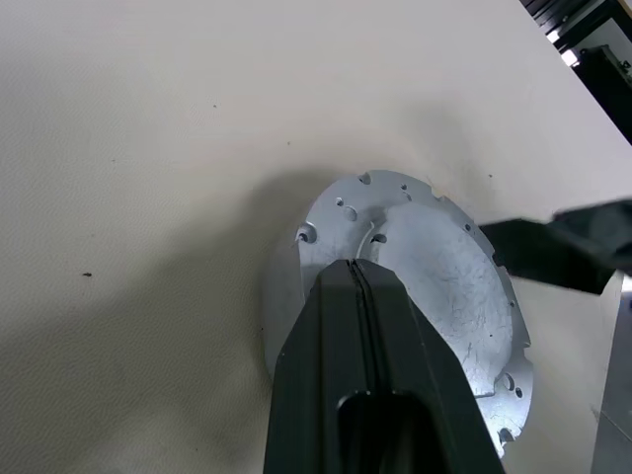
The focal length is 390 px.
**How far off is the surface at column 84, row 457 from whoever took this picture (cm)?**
Approximately 8.9cm.

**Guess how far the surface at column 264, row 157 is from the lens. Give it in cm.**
Estimated at 15.4cm.

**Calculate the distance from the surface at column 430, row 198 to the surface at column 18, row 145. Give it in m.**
About 0.131m apart.

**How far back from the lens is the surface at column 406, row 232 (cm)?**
Somewhere near 12.3cm.

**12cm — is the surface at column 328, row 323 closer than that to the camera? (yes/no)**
yes

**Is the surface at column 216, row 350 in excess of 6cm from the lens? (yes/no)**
yes

